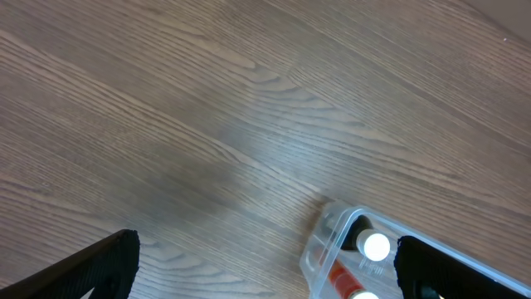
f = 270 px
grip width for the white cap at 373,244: 1.4 inches
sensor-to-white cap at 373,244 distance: 11.3 inches
